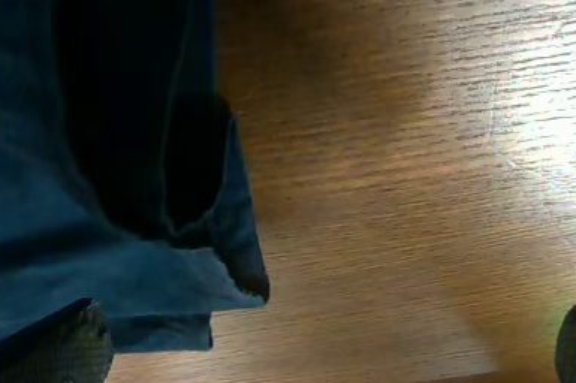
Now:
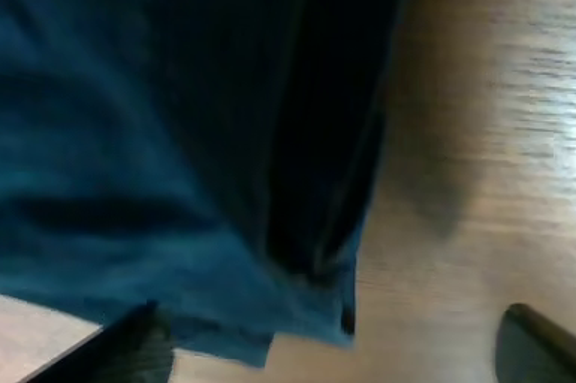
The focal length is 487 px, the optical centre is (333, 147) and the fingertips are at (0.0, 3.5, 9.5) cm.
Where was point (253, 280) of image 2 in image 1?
[175, 272]
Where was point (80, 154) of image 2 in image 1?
[1, 203]
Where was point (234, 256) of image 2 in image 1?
[152, 256]
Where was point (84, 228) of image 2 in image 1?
[20, 262]
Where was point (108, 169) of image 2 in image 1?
[28, 210]
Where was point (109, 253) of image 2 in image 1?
[46, 279]
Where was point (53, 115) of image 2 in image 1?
out of view
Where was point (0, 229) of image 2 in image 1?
out of view
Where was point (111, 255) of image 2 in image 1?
[48, 280]
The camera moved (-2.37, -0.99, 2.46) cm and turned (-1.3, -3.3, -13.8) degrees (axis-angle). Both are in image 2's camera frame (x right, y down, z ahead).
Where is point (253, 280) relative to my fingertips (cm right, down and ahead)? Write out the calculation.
Same point in image 1: (175, 272)
Lens distortion: small
Without the rotation = (175, 272) rotated by (1.3, 3.3, 13.8) degrees = (183, 221)
Disparity in x = 183 - 253 = -70 px
Pixels from centre = 183 - 333 = -150 px
Depth = (focal length · move right - pixels from centre · move ahead) / disparity = (487 · (-2.37) - (-150) · 2.46) / (-70) = (-1154.19 - (-369)) / (-70) = -785.19 / (-70) = 11.2 cm
Right of the camera = (x - centre x) · depth / focal length = (253 - 333) · 11.2 / 487 = -1.8 cm
Down from the camera = (y - centre y) · depth / focal length = (280 - 147) · 11.2 / 487 = 3.1 cm
Offset = (right, down, depth) - fingertips = (-1.8, 3.1, 11.2) - (0.0, 3.5, 9.5) = (-1.8, -0.4, 1.7) cm
Between the fingers? no
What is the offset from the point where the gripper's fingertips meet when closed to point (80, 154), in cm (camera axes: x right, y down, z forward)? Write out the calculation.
Same point in image 1: (1, 203)
Lens distortion: small
Without the rotation = (1, 203) rotated by (1.3, 3.3, 13.8) degrees = (38, 116)
Disparity in x = 38 - 80 = -42 px
Pixels from centre = 38 - 333 = -295 px
Depth = (focal length · move right - pixels from centre · move ahead) / disparity = (487 · (-2.37) - (-295) · 2.46) / (-42) = (-1154.19 - (-725.7)) / (-42) = -428.49 / (-42) = 10.2 cm
Right of the camera = (x - centre x) · depth / focal length = (80 - 333) · 10.2 / 487 = -5.3 cm
Down from the camera = (y - centre y) · depth / focal length = (154 - 147) · 10.2 / 487 = 0.1 cm
Offset = (right, down, depth) - fingertips = (-5.3, 0.1, 10.2) - (0.0, 3.5, 9.5) = (-5.3, -3.4, 0.7) cm
Between the fingers? no
